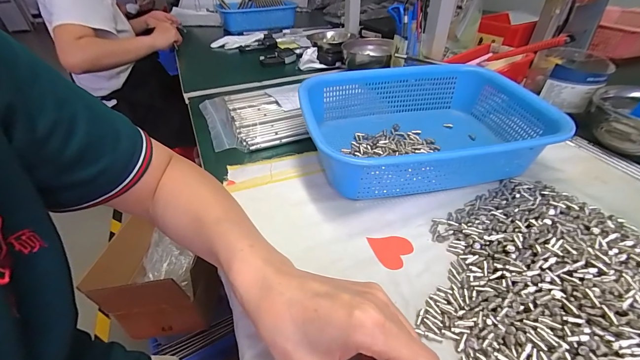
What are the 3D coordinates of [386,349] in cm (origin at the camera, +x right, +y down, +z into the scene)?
(3.3, 8.4, 14.6)

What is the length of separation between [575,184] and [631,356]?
0.216m

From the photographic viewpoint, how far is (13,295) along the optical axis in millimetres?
180

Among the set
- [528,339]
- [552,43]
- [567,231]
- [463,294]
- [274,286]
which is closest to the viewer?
[274,286]

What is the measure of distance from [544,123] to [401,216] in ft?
0.691

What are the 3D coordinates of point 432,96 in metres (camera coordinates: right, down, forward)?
(0.175, -0.129, 0.460)

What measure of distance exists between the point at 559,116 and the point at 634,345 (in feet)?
0.780

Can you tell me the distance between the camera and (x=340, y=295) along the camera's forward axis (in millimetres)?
168

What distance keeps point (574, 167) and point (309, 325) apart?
38.8 cm

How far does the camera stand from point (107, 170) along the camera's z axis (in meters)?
0.236

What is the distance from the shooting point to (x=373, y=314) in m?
0.153

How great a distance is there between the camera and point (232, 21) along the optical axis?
1.058 meters

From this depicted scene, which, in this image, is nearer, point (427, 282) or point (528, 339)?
point (528, 339)

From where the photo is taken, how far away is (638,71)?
697mm

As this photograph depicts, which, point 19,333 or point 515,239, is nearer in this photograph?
point 19,333

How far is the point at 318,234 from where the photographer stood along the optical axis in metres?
0.295

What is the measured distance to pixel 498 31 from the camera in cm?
68.2

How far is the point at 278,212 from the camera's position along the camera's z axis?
32.0 centimetres

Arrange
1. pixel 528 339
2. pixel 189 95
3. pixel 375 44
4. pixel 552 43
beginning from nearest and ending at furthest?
1. pixel 528 339
2. pixel 552 43
3. pixel 189 95
4. pixel 375 44

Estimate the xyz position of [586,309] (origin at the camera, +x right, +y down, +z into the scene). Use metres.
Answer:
(0.189, 0.092, 0.210)

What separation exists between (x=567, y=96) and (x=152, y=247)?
2.883 feet

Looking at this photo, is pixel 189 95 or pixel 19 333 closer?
pixel 19 333

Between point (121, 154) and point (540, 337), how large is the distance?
34.4cm
